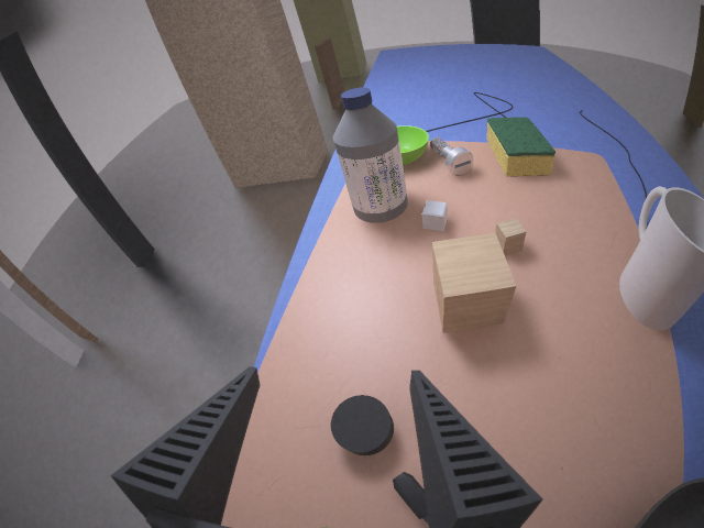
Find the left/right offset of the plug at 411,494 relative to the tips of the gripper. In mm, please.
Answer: Right: 49 millimetres.
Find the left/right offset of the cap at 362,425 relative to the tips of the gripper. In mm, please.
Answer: Right: 15 millimetres.
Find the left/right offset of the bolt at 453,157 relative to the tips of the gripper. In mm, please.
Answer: Right: 133 millimetres.
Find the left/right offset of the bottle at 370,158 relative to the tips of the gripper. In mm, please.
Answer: Right: 23 millimetres.
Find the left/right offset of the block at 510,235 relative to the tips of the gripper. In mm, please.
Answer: Right: 159 millimetres.
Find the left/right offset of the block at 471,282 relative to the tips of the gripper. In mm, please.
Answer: Right: 96 millimetres.
